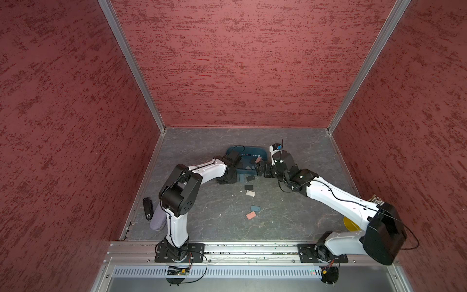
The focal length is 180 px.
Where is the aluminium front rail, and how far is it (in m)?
(217, 254), 0.768 m
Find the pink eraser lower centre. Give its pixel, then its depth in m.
(252, 214), 0.854 m
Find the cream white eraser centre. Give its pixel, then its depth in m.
(250, 192), 0.927 m
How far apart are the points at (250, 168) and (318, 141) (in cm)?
50.8
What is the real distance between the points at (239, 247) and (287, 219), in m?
0.260
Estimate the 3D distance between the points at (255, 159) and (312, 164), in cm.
33.8
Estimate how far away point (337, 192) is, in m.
0.510
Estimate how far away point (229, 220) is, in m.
0.846
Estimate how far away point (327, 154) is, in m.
1.100
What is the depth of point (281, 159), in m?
0.622
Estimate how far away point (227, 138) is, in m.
1.177
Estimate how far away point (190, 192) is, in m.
0.505
